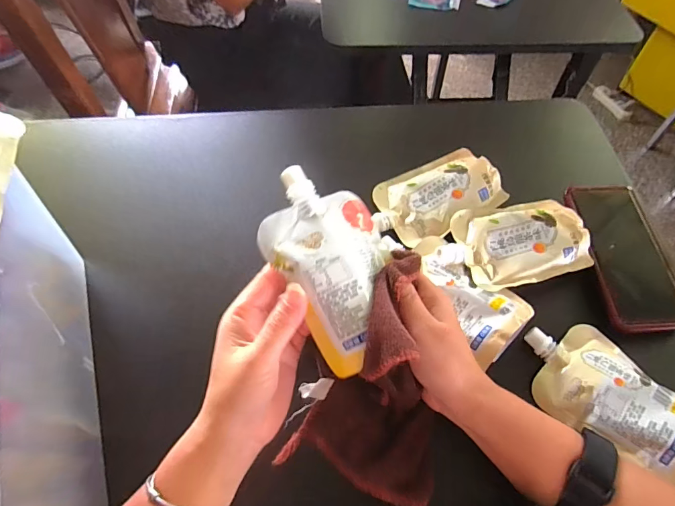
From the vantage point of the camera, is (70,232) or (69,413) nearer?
(69,413)

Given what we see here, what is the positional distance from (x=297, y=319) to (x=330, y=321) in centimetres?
2.6

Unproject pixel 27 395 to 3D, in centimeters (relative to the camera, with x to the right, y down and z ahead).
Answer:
(-18.9, 9.0, 26.0)

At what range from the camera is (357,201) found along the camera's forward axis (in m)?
0.328

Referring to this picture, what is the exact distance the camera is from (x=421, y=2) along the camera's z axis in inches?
26.46

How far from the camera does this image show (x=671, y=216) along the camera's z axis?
5.287 feet

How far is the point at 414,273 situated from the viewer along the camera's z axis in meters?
0.297

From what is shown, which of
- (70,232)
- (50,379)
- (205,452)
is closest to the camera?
(205,452)

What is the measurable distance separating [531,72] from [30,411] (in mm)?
2261

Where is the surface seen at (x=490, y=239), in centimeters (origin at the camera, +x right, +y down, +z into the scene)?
(15.2, -1.2, 38.2)

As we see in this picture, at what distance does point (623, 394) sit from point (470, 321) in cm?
13.3

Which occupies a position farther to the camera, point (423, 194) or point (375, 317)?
point (423, 194)

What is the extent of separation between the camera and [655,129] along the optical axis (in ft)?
5.735

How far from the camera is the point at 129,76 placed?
3.788 feet

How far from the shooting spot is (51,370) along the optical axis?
29.3 centimetres

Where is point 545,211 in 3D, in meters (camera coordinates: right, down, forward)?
(0.212, -0.041, 0.391)

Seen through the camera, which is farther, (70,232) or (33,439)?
(70,232)

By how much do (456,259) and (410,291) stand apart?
99mm

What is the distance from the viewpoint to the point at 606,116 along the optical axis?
6.017 feet

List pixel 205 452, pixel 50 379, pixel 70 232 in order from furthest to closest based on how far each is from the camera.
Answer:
pixel 70 232, pixel 50 379, pixel 205 452

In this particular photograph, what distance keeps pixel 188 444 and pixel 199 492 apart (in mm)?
29

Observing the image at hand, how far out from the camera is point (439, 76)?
61.87 inches

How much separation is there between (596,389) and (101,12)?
4.046 ft
